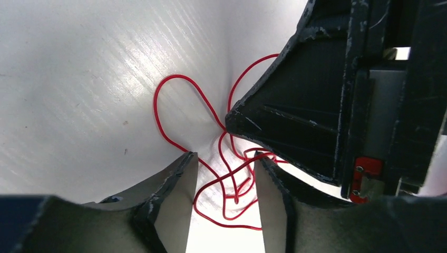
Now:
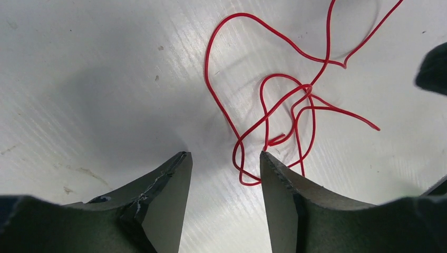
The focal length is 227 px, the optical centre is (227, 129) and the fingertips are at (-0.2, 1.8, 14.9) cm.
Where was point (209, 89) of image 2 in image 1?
[169, 142]
